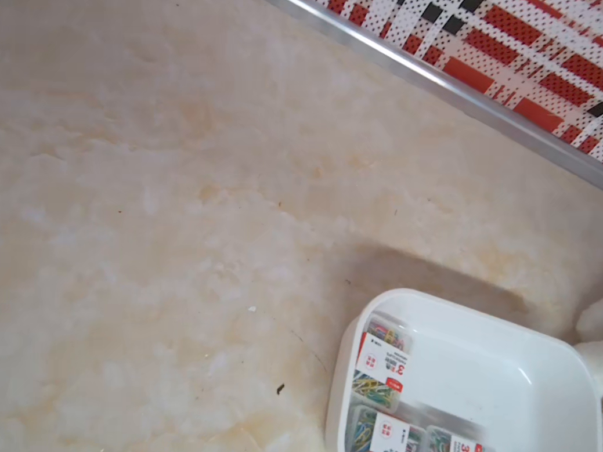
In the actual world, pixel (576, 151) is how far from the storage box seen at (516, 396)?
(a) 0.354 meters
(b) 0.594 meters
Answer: a
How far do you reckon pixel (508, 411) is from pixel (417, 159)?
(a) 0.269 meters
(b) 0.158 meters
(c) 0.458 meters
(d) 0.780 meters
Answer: a
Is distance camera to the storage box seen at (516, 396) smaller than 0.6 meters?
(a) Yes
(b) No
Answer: a
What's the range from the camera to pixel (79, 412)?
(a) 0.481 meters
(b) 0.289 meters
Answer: b
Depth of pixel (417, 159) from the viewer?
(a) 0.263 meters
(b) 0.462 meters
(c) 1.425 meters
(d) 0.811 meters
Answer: b
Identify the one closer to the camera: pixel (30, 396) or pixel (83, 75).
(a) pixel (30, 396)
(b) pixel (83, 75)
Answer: a
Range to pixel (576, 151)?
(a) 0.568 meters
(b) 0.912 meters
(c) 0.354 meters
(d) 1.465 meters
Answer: a
